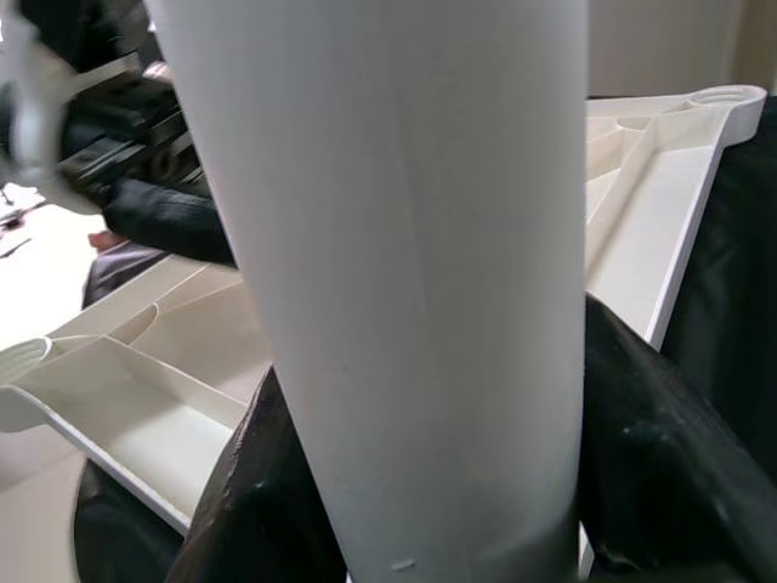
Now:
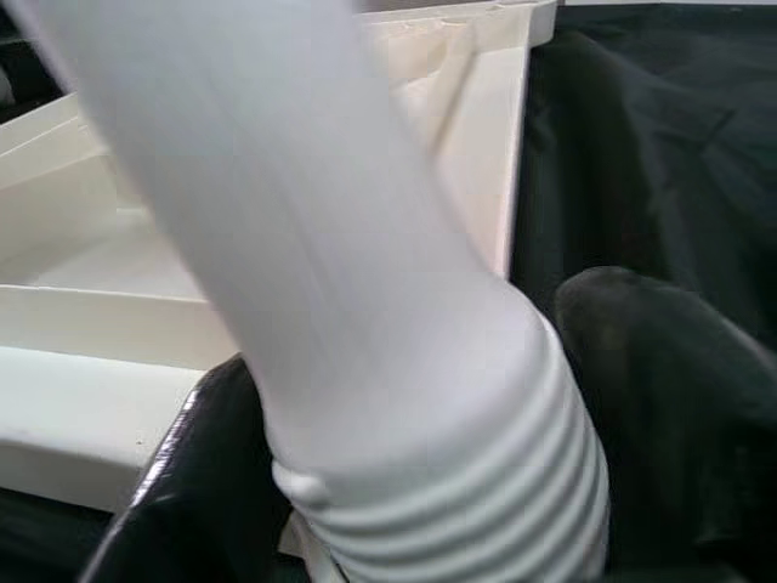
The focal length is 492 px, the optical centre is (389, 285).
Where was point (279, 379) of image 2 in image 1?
out of view
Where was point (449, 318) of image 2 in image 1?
out of view
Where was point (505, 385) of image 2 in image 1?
out of view
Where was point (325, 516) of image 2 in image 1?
out of view
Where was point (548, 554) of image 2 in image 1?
out of view
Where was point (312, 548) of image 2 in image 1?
out of view
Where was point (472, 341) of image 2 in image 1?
out of view
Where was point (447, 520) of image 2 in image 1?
out of view
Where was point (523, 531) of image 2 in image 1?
out of view
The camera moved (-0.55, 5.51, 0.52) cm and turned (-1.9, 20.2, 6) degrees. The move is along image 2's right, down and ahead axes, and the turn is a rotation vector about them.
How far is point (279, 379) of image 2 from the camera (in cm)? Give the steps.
In image 1: out of view, so can't triangulate
Depth ≈ 6.3 cm
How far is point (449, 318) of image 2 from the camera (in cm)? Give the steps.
In image 1: out of view, so can't triangulate
Depth ≈ 5.8 cm
